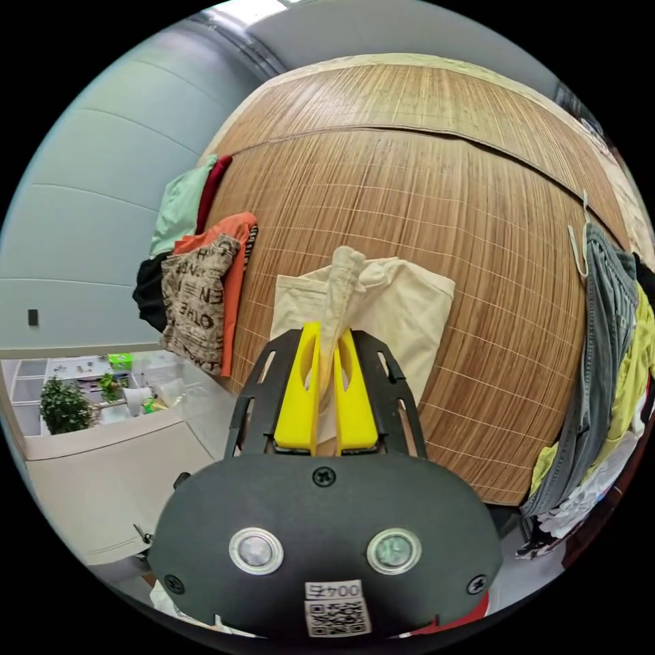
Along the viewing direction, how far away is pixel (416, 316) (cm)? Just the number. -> 27.7
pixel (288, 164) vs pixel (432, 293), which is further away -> pixel (288, 164)
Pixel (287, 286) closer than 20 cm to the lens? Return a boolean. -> False
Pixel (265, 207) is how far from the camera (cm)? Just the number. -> 40.7
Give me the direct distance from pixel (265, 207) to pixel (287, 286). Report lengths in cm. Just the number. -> 25.1
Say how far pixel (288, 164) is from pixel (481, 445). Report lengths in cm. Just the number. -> 76.5
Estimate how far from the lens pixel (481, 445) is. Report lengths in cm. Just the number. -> 23.9
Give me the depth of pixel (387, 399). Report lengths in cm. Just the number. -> 7.2
